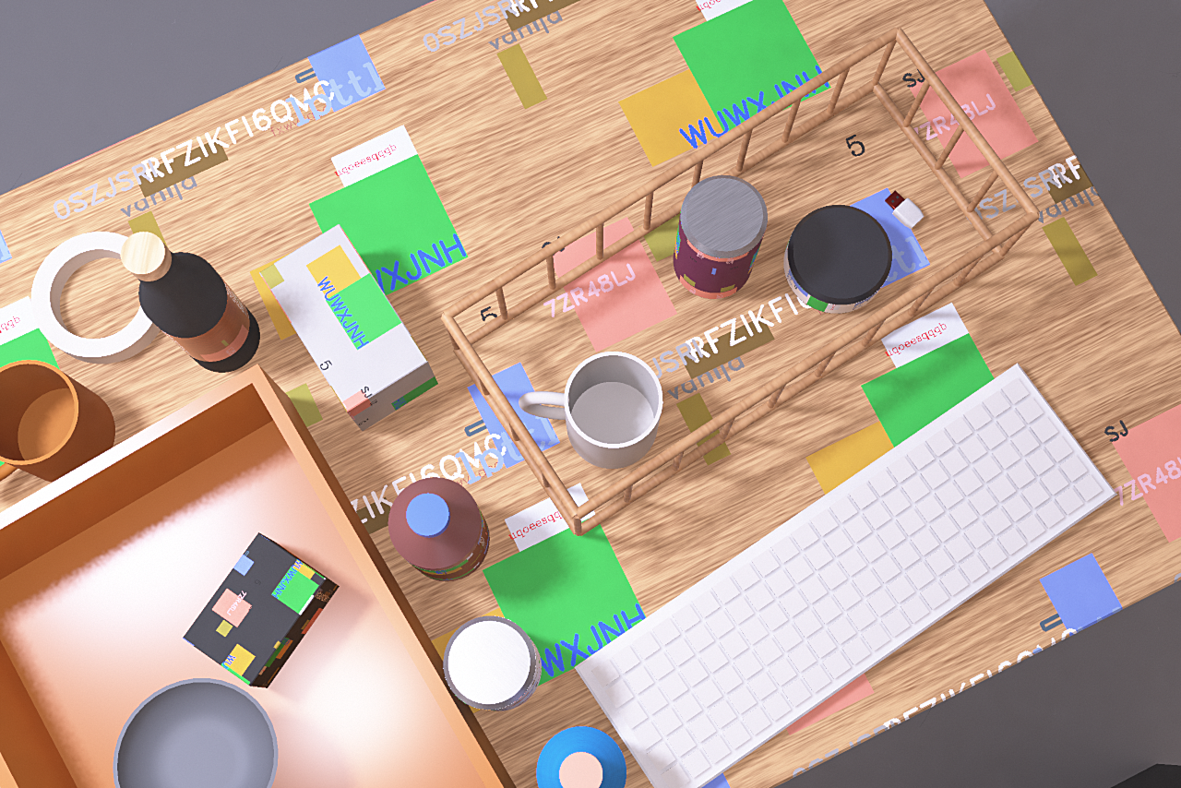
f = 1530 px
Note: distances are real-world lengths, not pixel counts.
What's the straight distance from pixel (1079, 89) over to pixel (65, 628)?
57.1 in
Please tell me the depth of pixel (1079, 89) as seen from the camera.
79.1 in
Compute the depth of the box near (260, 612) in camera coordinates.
45.1 in
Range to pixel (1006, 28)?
79.9 in
